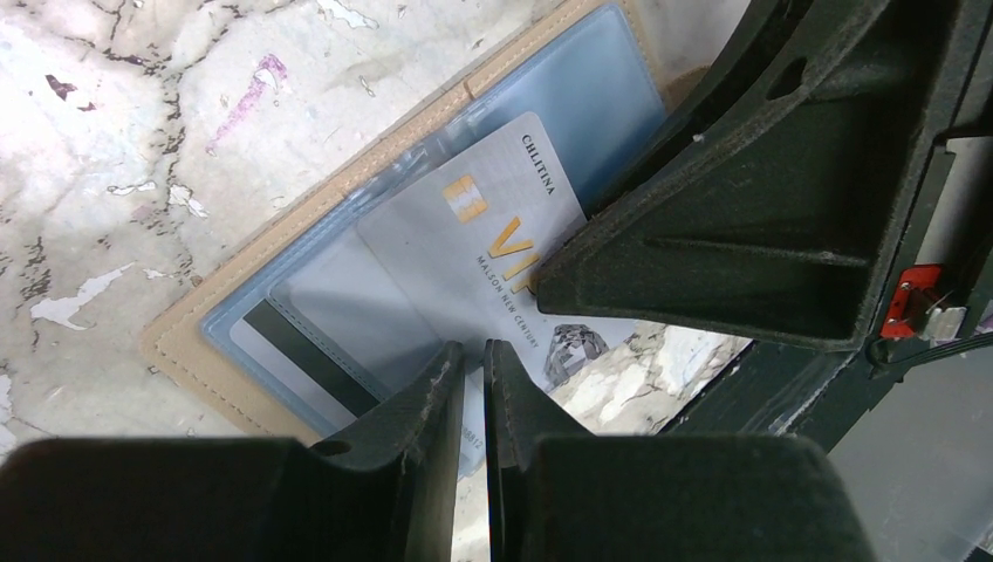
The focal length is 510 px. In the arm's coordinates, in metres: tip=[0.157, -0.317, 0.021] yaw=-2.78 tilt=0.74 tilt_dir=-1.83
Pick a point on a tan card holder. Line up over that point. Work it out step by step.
Tan card holder: at (177, 350)
Spot straight below the gripper: (460, 337)
Gap right in the picture ≈ -0.075 m
Gap up in the picture ≈ 0.011 m (measured parallel to the ground, though from here the point appears below the landing spot)
Picture right, in the arm's axes = (cos(yaw), sin(yaw)) = (cos(-2.78), sin(-2.78)) = (-0.935, -0.354)
Picture up, in the arm's axes = (-sin(yaw), cos(yaw)) = (0.354, -0.935)
Move = gap right × picture right + gap up × picture up = -0.075 × (-0.935, -0.354) + 0.011 × (0.354, -0.935) = (0.074, 0.016) m
Target = tip + move = (0.157, -0.317) + (0.074, 0.016) = (0.231, -0.301) m
Length of the move = √(0.074² + 0.016²) = 0.076 m
Lined up before the move (within 0.02 m)? 0.076 ≥ 0.02, so no
